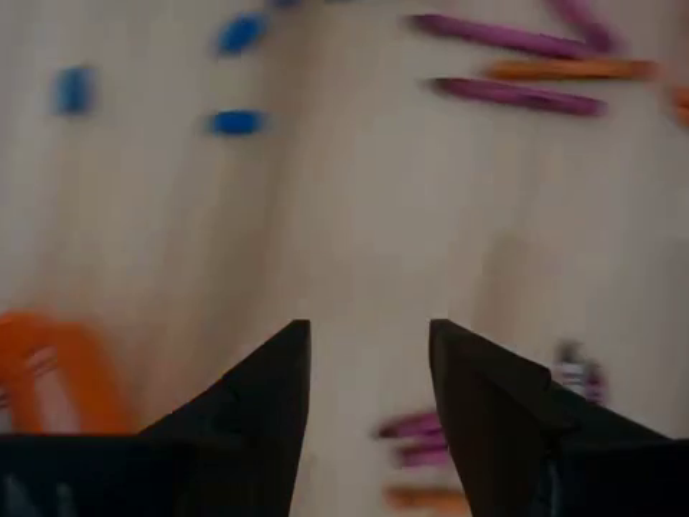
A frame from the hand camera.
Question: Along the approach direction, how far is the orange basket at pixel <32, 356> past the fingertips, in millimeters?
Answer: For the fingertips to be even with the orange basket at pixel <32, 356>, the arm must advance 98mm.

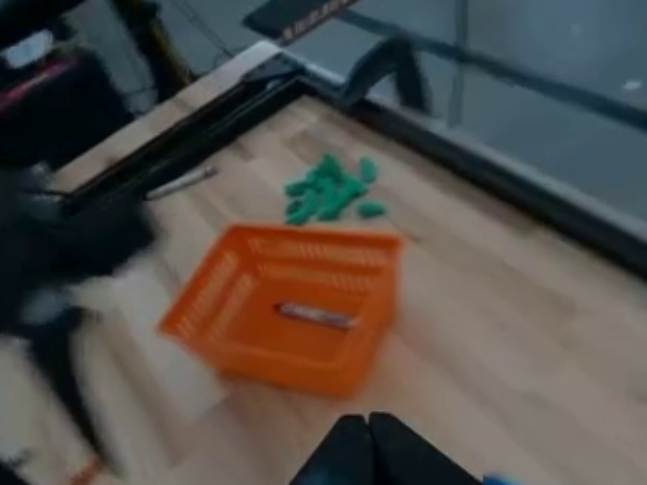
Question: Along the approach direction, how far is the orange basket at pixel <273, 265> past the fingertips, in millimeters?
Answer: For the fingertips to be even with the orange basket at pixel <273, 265>, the arm must advance 393mm.

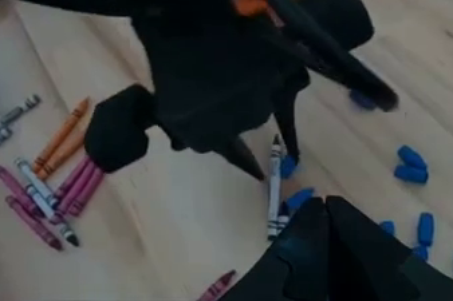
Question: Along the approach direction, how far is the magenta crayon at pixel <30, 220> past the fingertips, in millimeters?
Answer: For the fingertips to be even with the magenta crayon at pixel <30, 220>, the arm must advance 263mm.

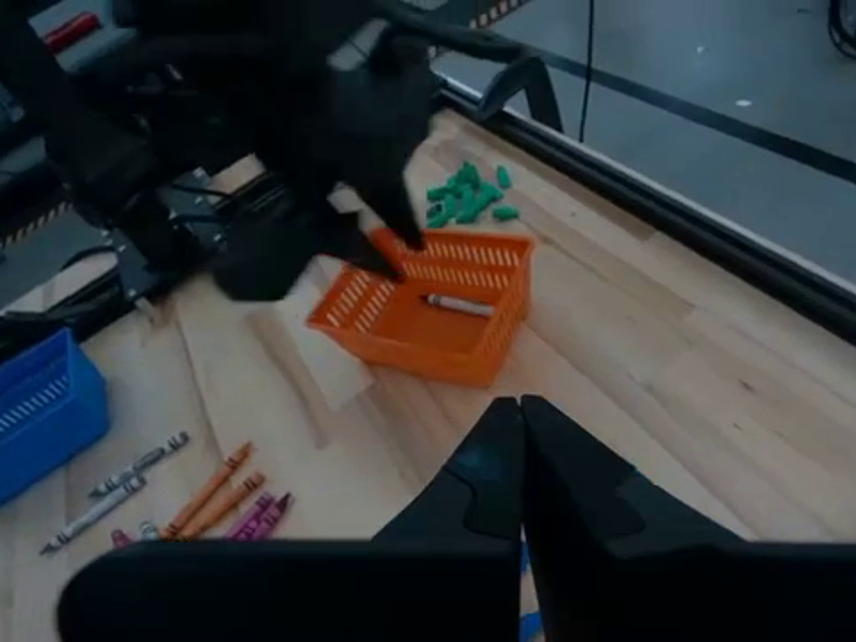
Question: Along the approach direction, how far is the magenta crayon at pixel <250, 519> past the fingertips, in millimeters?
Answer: For the fingertips to be even with the magenta crayon at pixel <250, 519>, the arm must advance 236mm.

